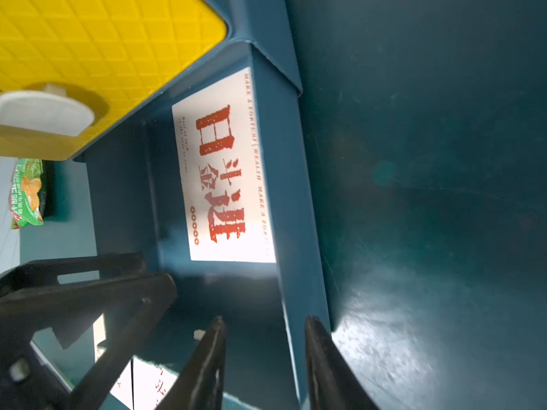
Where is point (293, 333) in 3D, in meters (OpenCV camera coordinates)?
(0.009, 0.060, 0.117)

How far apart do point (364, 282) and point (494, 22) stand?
5.65 inches

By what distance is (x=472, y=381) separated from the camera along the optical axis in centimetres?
13.0

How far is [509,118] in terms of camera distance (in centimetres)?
11.9

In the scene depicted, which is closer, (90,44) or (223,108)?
(90,44)

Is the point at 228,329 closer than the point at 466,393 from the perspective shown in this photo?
No

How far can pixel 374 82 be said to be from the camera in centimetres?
14.5

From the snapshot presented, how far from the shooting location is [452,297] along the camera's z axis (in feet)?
0.432

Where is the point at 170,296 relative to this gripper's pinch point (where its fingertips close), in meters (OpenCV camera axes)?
(-0.059, 0.005, 0.046)

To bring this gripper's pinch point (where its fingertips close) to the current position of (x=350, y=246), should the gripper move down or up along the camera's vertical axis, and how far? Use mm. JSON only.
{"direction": "up", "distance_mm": 24}

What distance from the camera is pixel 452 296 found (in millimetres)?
132

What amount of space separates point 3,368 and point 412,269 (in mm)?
195

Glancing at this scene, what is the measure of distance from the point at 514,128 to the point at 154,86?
0.584 ft

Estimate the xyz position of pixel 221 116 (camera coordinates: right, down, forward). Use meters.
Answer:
(-0.043, -0.068, 0.184)

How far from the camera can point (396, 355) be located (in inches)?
5.70

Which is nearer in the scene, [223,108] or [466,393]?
[466,393]

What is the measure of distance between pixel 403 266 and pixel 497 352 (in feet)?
0.176

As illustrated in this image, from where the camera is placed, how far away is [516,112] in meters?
0.118

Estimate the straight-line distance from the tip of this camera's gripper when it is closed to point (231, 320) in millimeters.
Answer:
115

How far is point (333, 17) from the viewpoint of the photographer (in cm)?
15.5

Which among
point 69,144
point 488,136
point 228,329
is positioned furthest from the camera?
point 228,329

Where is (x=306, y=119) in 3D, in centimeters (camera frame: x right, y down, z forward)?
(2.3, -5.7, 16.5)

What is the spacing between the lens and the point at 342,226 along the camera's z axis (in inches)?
6.17

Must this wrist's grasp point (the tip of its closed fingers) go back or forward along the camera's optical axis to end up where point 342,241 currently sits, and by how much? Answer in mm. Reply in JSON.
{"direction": "forward", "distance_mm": 61}

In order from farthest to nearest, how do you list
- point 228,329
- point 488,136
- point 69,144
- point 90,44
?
point 228,329
point 69,144
point 488,136
point 90,44

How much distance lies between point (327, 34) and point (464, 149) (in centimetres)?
10.7

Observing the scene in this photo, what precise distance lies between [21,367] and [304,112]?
0.192m
